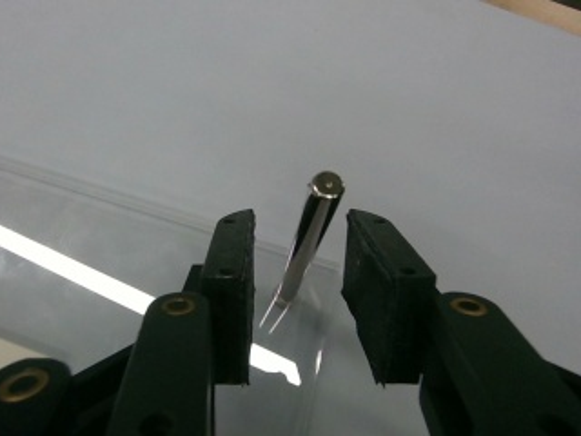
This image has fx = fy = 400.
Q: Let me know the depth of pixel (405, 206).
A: It's about 152mm away.
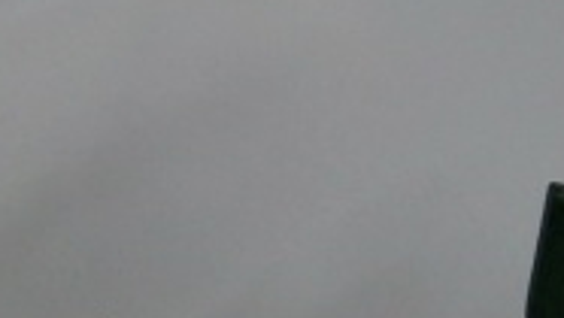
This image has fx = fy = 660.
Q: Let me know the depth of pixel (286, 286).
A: It's about 148mm away.
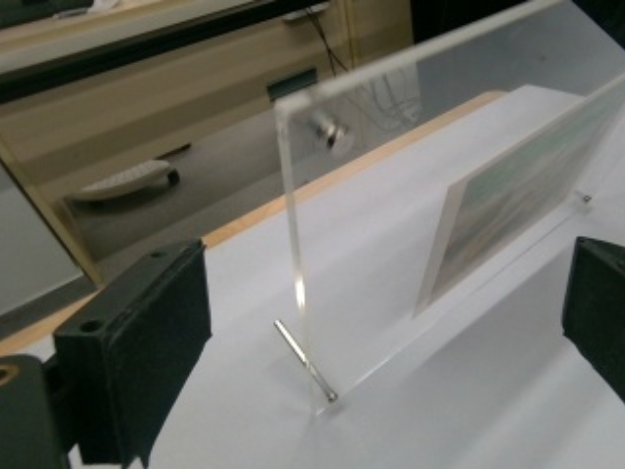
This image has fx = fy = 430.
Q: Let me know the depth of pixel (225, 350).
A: It's about 348mm away.
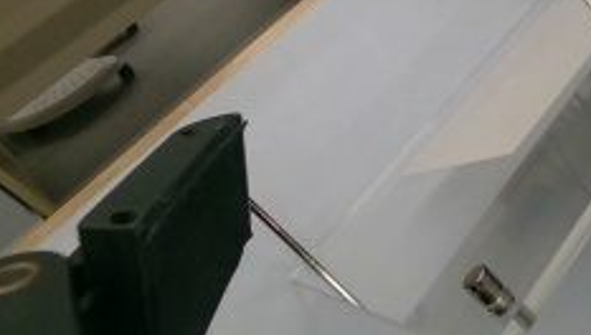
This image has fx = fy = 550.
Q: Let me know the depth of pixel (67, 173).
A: It's about 1760mm away.
